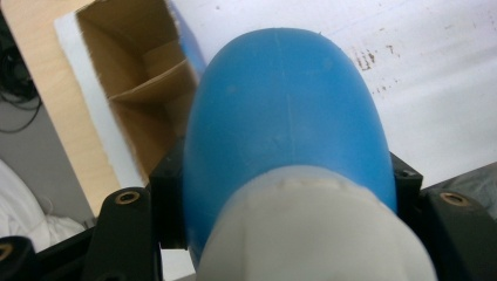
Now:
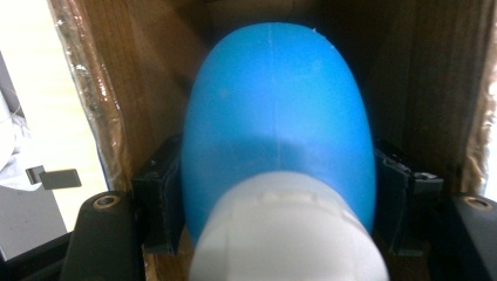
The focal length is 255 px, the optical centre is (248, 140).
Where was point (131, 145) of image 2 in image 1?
[138, 154]
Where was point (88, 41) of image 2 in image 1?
[124, 130]
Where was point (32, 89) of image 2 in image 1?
[84, 170]
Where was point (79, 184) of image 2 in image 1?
hidden
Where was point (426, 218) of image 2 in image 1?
on the gripper
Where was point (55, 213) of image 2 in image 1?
out of view
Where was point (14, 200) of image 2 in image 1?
out of view
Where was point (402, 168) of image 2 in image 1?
on the gripper
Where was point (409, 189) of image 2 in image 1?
on the gripper
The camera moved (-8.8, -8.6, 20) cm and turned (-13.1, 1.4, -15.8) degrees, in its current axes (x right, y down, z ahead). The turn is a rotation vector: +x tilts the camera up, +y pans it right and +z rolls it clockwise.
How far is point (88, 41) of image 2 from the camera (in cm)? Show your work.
In image 1: (124, 130)
Lens distortion: small
Without the rotation = (124, 130) rotated by (13.1, -1.4, 15.8) degrees = (126, 33)
Disparity in x = 126 − 88 = 38 px
Pixels from centre = 126 − 248 = -122 px
Depth = (focal length × move right − pixels from centre × move ahead) ÷ disparity = (255 × (-8.8) − (-122) × 20) ÷ 38 = (-2244 − (-2440)) ÷ 38 = 196 ÷ 38 = 5.2 cm
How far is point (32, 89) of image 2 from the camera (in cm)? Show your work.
In image 1: (84, 170)
Lens distortion: small
Without the rotation = (84, 170) rotated by (13.1, -1.4, 15.8) degrees = (78, 64)
Disparity in x = 78 − 32 = 46 px
Pixels from centre = 78 − 248 = -170 px
Depth = (focal length × move right − pixels from centre × move ahead) ÷ disparity = (255 × (-8.8) − (-170) × 20) ÷ 46 = (-2244 − (-3400)) ÷ 46 = 1156 ÷ 46 = 25.1 cm
